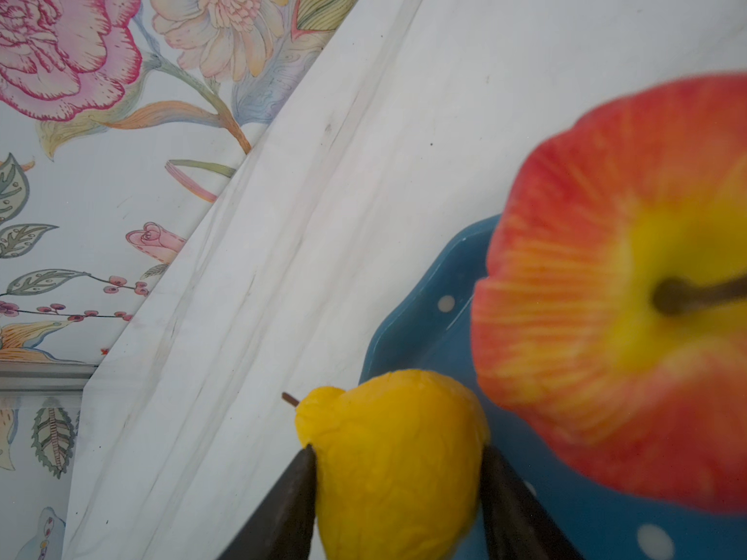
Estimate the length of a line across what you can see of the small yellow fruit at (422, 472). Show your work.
True span ≈ 4.2 cm
Edges: (316, 496), (481, 460)
Span in pixels = √((481 - 316)² + (496 - 460)²) = 169 px
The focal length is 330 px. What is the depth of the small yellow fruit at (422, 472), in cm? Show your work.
Depth = focal length × true span / span in pixels = 330 × 4.2 / 169 = 8.2 cm
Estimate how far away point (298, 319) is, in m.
0.205
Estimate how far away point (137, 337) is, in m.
0.366
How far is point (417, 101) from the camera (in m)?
0.186
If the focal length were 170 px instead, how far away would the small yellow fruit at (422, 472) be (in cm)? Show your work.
Depth = focal length × true span / span in pixels = 170 × 4.2 / 169 = 4.2 cm
